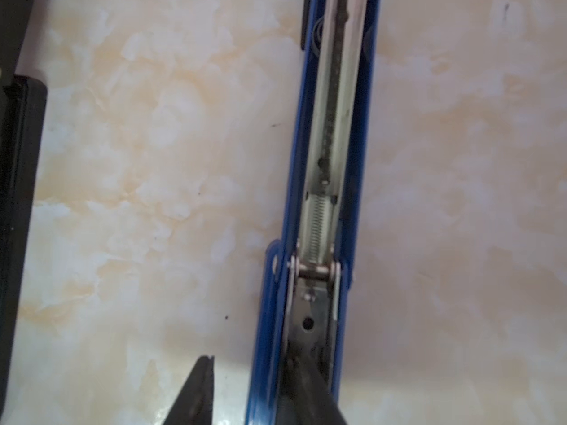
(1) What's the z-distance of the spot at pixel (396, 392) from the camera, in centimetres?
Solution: 12.5 centimetres
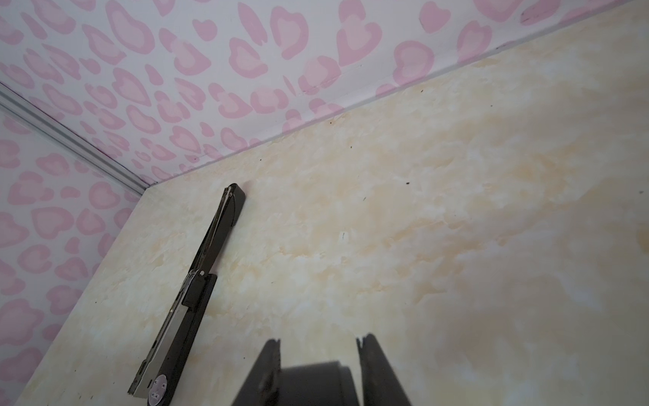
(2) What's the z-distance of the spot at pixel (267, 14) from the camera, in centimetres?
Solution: 36.0 centimetres
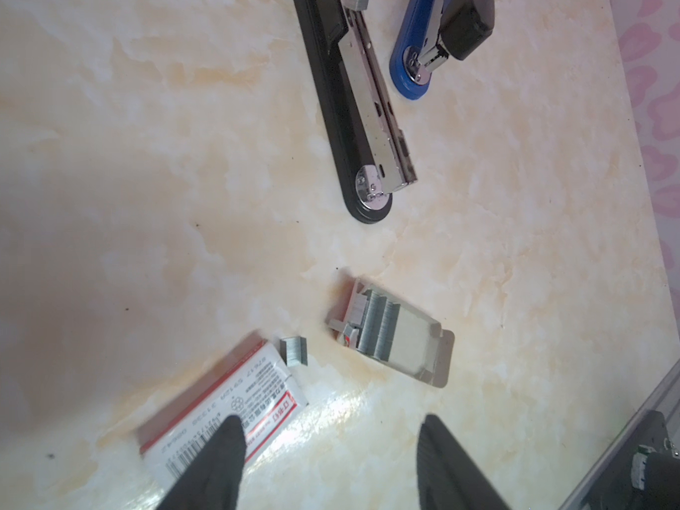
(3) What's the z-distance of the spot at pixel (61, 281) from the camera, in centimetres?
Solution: 13.6 centimetres
